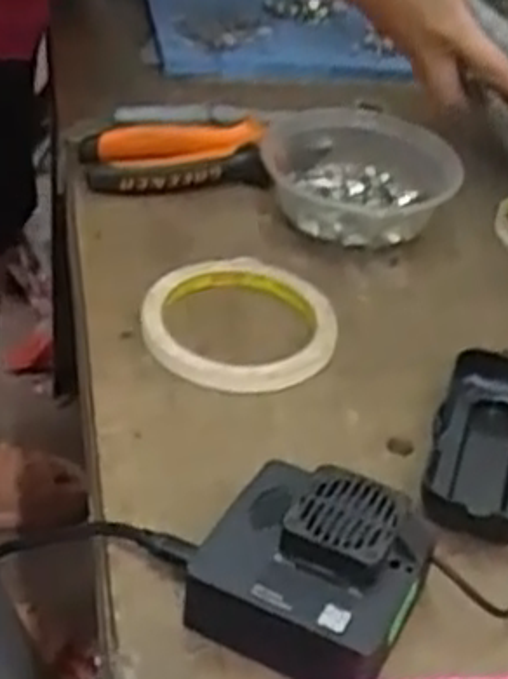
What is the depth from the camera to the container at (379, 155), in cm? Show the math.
Edge pixels: (265, 168), (464, 168)
Real size across the view: about 11.9 cm
Size in pixels = 464 - 265 = 199 px
Focal length: about 1140 px
Depth = focal length * real size / size in pixels = 1140 * 11.9 / 199 = 68.2 cm
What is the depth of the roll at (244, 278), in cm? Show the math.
Edge pixels: (140, 325), (337, 325)
Real size across the view: about 10.0 cm
Size in pixels = 337 - 140 = 197 px
Depth = focal length * real size / size in pixels = 1140 * 10.0 / 197 = 57.9 cm
